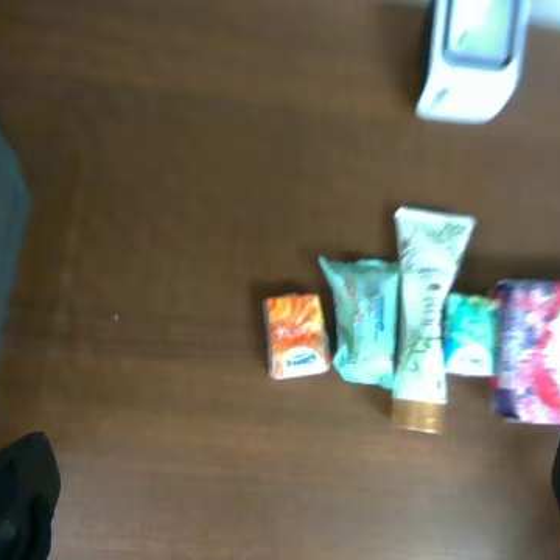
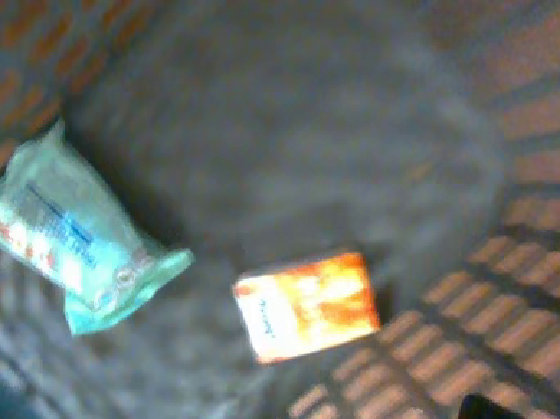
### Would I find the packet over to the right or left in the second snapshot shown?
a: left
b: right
a: left

